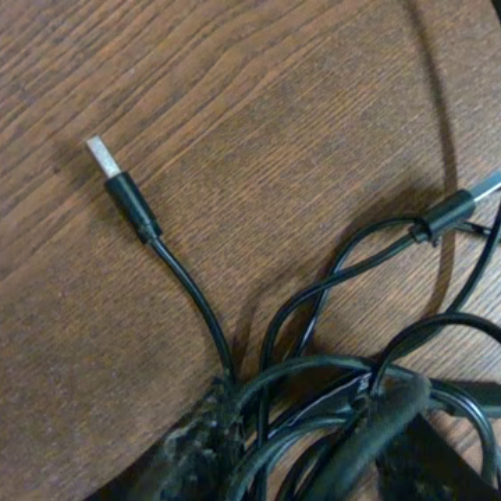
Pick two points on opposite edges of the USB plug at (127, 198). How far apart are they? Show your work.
Actual span ≈ 3.8 cm
Edges: (90, 140), (153, 238)
Apparent span = √((153 − 90)² + (238 − 140)²) = 117 px
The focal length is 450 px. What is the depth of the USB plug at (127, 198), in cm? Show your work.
Depth = focal length × actual span ÷ apparent span = 450 × 3.8 ÷ 117 = 14.6 cm
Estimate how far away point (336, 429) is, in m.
0.14
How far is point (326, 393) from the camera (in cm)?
14.6
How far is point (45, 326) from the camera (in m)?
0.15
